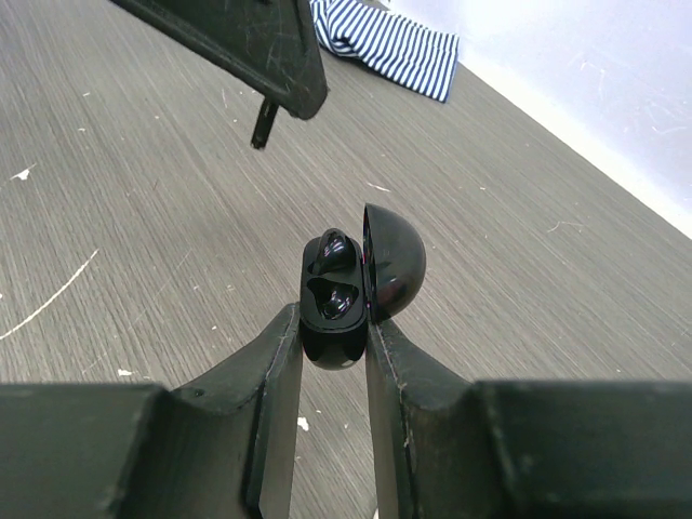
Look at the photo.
### Quick sanity check: the open black case seen at column 330, row 293 more than 7 cm out from the camera? (yes/no)
Yes.

### Measure how far the open black case seen at column 330, row 293 and the spot at pixel column 107, row 424 are from each other.
~9.8 cm.

### Okay, how far behind the spot at pixel column 107, row 424 does the spot at pixel column 295, row 131 sit?
~40.5 cm.

### Okay, the spot at pixel column 301, row 177 versus the spot at pixel column 631, row 132: which one's closer to the camera?
The spot at pixel column 301, row 177.

